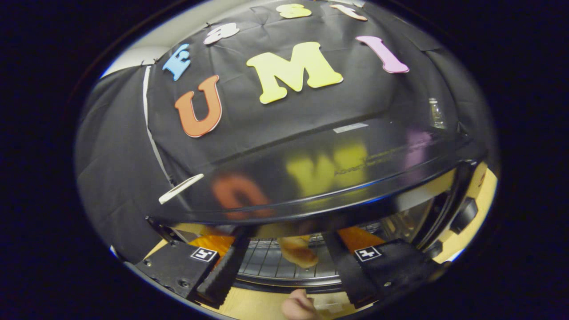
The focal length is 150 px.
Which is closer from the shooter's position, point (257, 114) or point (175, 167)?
point (257, 114)

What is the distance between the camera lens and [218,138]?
58.9cm

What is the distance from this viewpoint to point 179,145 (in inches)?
24.89

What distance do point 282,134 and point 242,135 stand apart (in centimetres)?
17.4

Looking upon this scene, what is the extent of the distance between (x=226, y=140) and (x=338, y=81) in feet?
1.830

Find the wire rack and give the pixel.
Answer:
[271, 262]

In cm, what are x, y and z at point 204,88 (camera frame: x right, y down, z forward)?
(-40.7, -42.3, 53.3)

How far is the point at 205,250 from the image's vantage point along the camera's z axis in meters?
0.064

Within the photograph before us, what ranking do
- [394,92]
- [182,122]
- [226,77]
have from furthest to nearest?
[182,122]
[226,77]
[394,92]

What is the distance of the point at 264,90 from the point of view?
0.507 m

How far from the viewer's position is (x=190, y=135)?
0.609 m

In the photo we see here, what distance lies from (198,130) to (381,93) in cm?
86.1

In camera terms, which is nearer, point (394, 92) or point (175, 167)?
point (394, 92)

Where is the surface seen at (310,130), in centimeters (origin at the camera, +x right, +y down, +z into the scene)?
(9.5, -14.5, 53.3)

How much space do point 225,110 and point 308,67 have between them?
0.414 meters

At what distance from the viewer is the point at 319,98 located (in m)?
0.496

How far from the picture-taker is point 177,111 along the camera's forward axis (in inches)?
23.06

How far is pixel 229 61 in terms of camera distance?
483 mm
